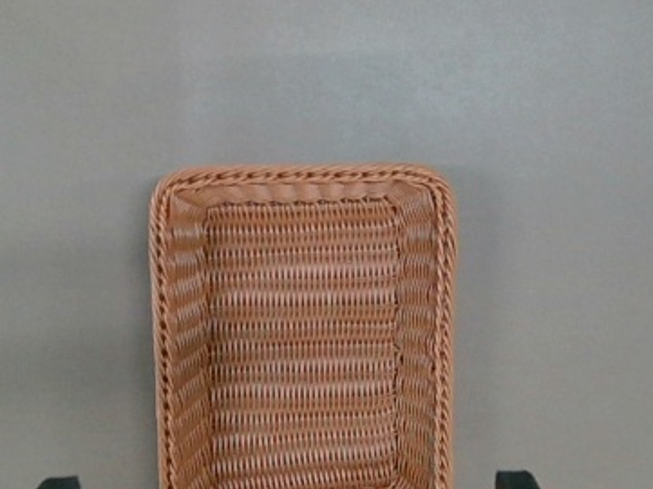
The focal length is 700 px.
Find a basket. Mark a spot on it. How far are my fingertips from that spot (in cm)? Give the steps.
Where the fingertips would meet: pixel (291, 486), depth: about 16.4 cm
Basket: pixel (302, 281), depth: about 61.5 cm
Forward = object depth - fingertip depth = 61.5 - 16.4 = 45.1 cm
Right of the fingertips: about -1.9 cm
Down from the fingertips: about -1.6 cm
Straight-line distance = sqrt(forward^2 + right^2 + down^2) = sqrt(45.1^2 + (-1.9)^2 + (-1.6)^2) = 45.2 cm
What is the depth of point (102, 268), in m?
0.606
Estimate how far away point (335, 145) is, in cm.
60.5
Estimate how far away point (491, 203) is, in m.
0.619
